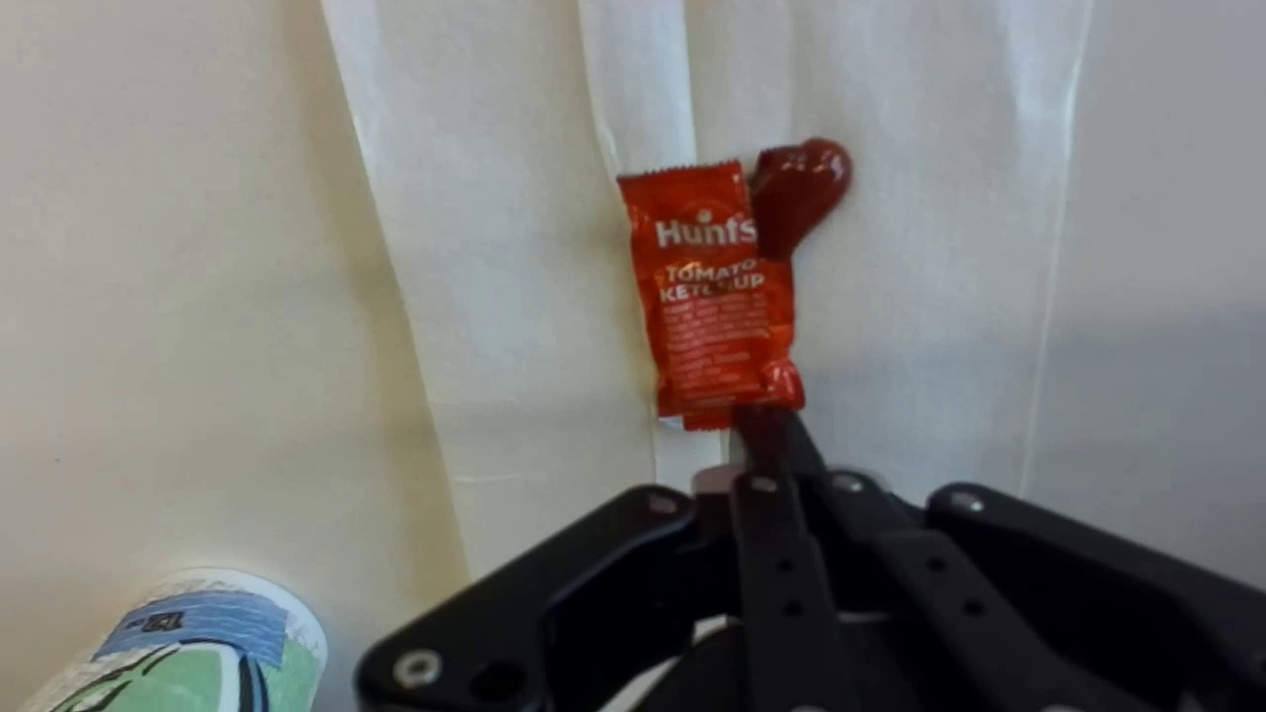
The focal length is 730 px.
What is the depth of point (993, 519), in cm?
11.5
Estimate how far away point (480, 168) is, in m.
0.164
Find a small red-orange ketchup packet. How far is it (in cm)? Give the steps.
Position in the image: (718, 293)
Edges: (643, 307), (791, 281)
Span in pixels = √((791 - 643)² + (307 - 281)²) = 150 px
Physical span ≈ 3.6 cm
Depth = focal length × physical span / span in pixels = 730 × 3.6 / 150 = 17.5 cm
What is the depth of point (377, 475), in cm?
20.4
